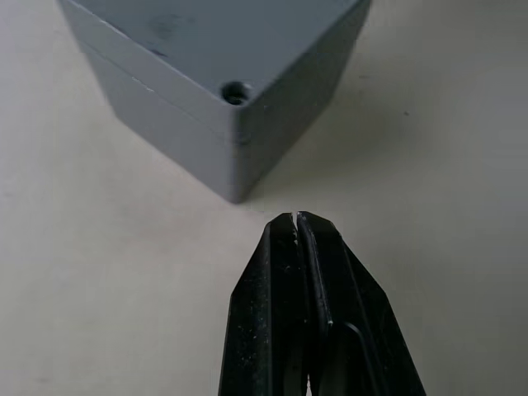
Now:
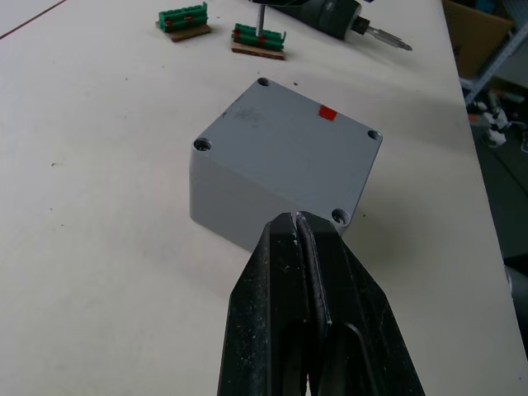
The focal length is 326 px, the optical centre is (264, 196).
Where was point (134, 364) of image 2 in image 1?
[130, 370]
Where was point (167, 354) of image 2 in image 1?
[172, 349]
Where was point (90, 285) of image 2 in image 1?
[52, 278]
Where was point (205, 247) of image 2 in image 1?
[197, 199]
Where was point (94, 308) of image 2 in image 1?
[63, 306]
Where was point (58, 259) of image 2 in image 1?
[2, 251]
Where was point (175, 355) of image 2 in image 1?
[182, 349]
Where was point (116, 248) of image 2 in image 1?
[78, 222]
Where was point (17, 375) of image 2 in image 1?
out of view
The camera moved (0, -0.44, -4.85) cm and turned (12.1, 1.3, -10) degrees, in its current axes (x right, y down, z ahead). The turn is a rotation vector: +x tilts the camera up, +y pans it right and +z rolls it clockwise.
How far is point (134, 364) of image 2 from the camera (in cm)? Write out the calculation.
Match in image 1: (130, 370)
Lens distortion: small
Corrected for the turn = (130, 370) rotated by (-12.1, -1.3, 10) degrees = (62, 441)
Parallax in y = 441 - 364 = 77 px
Pixels from centre = 441 - 196 = 245 px
Depth = (focal length * move down - pixels from centre * move ahead) / parallax = (326 * (-0.44) - 245 * (-4.85)) / 77 = (-143.44 - (-1188.25)) / 77 = 1044.81 / 77 = 13.6 cm
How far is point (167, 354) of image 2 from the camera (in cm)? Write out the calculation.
Match in image 1: (172, 349)
Lens distortion: small
Corrected for the turn = (172, 349) rotated by (-12.1, -1.3, 10) degrees = (116, 422)
Parallax in y = 422 - 354 = 68 px
Pixels from centre = 422 - 196 = 226 px
Depth = (focal length * move down - pixels from centre * move ahead) / parallax = (326 * (-0.44) - 226 * (-4.85)) / 68 = (-143.44 - (-1096.1)) / 68 = 952.66 / 68 = 14.0 cm
